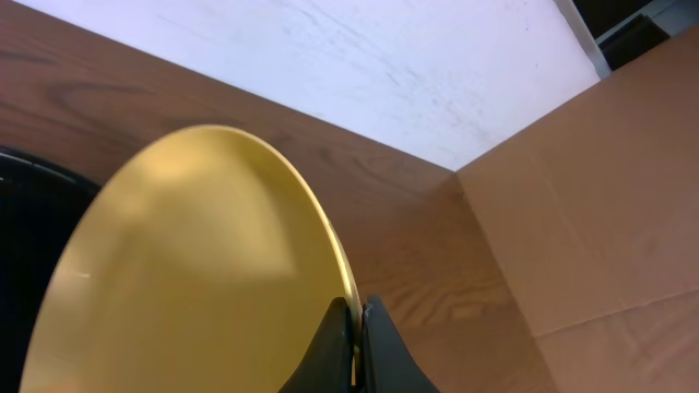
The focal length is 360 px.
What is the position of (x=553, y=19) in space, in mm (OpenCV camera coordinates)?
(325, -276, 551)

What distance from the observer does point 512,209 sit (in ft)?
2.62

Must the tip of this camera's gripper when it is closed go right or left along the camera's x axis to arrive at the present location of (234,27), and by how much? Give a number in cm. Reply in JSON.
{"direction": "left", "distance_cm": 13.5}

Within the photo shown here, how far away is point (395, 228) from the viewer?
597 millimetres

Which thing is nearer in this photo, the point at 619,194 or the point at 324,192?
the point at 324,192

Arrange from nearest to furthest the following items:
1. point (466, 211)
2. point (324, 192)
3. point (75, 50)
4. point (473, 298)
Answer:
point (75, 50), point (324, 192), point (473, 298), point (466, 211)

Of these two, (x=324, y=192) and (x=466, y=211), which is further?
(x=466, y=211)

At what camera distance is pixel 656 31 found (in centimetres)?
67.3

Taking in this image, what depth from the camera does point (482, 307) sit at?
648 mm

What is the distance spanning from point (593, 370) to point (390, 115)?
594 mm

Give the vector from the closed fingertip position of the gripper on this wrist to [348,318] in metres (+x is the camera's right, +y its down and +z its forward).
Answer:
(0.001, -0.006, -0.012)

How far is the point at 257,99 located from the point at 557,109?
2.136 feet

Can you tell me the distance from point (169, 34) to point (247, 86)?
12.1cm

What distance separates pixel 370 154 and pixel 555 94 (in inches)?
16.20

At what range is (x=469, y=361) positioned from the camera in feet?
1.75

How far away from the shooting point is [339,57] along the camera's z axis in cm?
50.7

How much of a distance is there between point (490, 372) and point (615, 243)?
1.143ft

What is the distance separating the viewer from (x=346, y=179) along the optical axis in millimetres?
577

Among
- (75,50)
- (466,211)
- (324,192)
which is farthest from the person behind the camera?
(466,211)

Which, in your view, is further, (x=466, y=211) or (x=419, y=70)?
(x=466, y=211)

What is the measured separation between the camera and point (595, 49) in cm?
64.2

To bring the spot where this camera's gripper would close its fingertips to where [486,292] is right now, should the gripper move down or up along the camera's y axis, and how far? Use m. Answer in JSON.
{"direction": "down", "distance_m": 0.156}

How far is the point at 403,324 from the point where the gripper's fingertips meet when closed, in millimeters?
418

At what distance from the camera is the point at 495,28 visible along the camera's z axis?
0.54 metres

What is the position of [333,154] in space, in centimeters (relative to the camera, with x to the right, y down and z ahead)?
(-2.1, -6.7, 58.9)

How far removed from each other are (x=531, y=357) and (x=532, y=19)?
599 millimetres

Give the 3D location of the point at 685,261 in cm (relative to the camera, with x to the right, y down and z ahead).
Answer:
(56.7, 11.1, 58.7)
